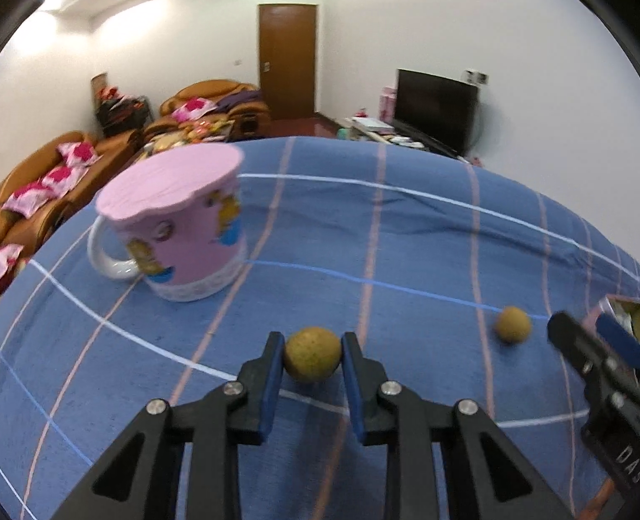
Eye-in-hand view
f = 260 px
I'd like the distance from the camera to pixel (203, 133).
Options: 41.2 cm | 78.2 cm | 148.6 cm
148.6 cm
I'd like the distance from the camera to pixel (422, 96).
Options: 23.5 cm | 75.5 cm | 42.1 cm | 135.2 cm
135.2 cm
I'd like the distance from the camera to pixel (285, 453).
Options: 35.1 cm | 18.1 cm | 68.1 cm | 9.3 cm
9.3 cm
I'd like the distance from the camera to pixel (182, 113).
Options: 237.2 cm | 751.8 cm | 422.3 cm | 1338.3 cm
237.2 cm
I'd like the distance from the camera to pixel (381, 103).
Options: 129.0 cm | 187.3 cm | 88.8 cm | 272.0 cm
187.3 cm
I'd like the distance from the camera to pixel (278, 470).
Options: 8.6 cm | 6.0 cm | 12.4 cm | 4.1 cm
8.6 cm
